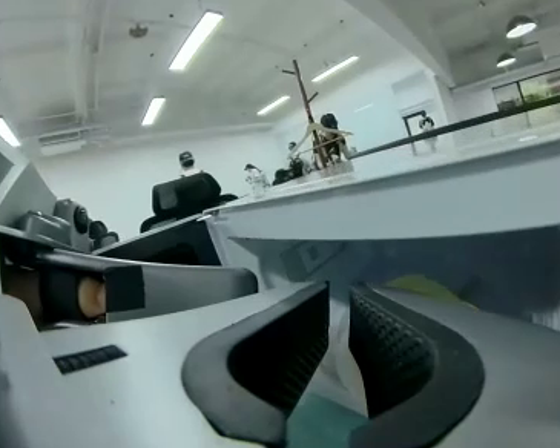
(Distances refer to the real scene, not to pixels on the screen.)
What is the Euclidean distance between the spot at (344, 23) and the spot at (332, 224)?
That's roughly 428.4 centimeters.
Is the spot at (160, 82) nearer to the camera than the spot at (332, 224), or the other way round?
I'd say the spot at (332, 224).
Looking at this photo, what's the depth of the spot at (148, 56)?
276.0 centimeters from the camera.
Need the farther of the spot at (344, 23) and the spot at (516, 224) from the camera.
The spot at (344, 23), I'd say.
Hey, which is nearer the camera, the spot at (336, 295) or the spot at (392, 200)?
Closer: the spot at (392, 200)
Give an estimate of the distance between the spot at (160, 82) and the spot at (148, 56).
Around 72.4 centimeters, point to point.
